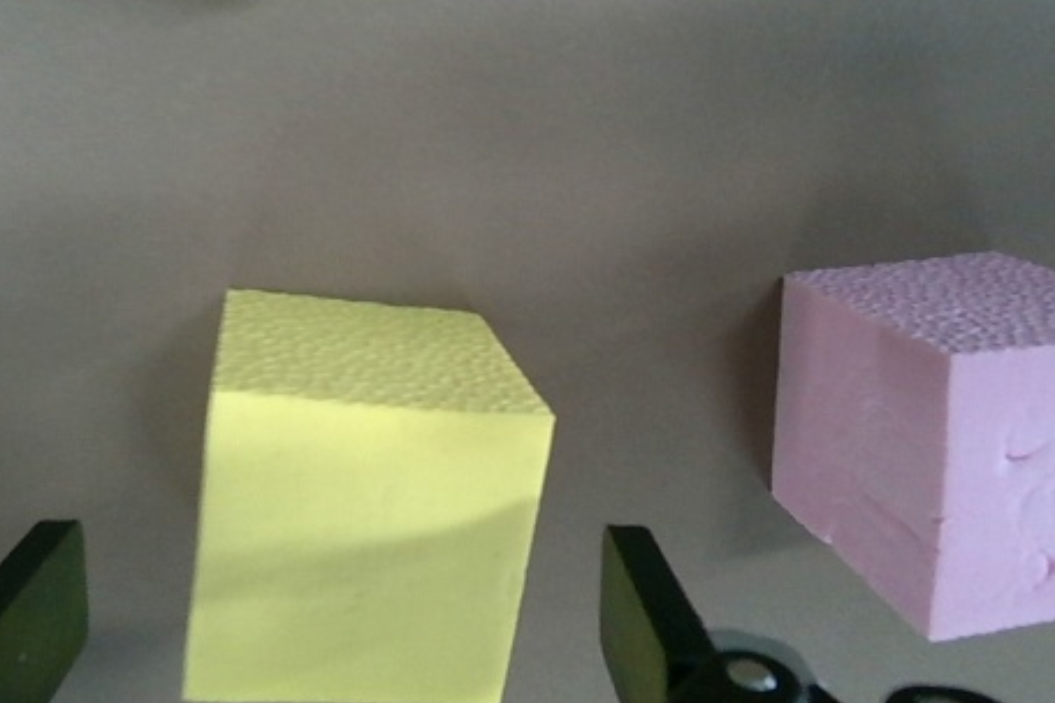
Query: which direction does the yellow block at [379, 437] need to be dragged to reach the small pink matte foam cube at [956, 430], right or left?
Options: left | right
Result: right
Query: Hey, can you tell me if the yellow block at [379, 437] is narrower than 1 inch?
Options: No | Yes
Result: No
